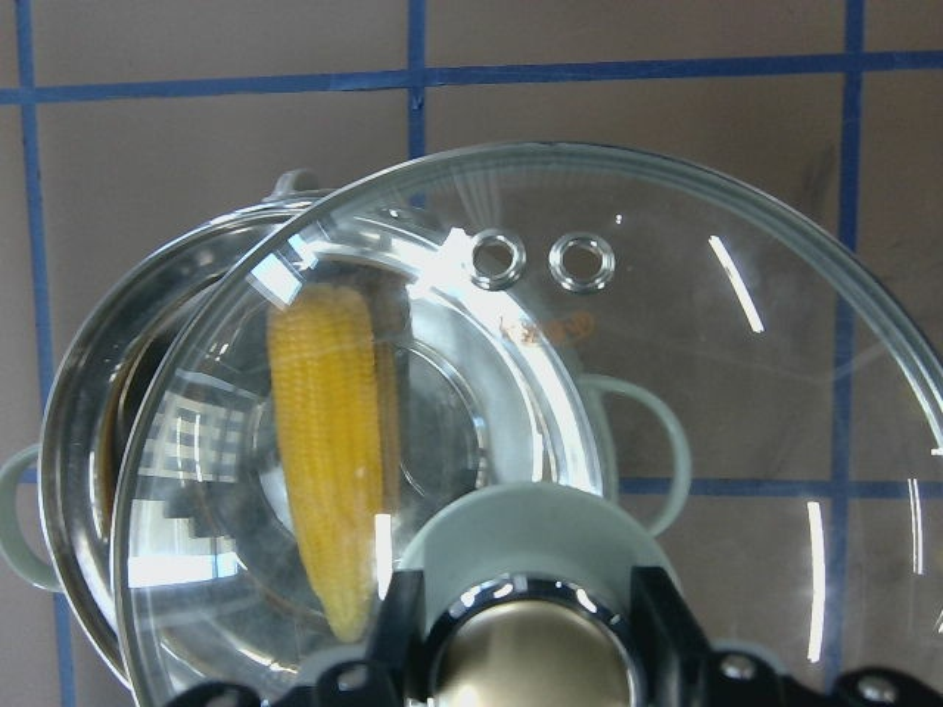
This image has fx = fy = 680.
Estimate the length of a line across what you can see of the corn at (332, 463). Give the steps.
True size ≈ 4.2 cm
Endpoints: (283, 468), (384, 458)
Size in pixels = √((384 - 283)² + (468 - 458)²) = 101 px
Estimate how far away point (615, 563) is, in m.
0.152
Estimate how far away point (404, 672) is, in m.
0.118
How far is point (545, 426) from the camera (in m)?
0.276
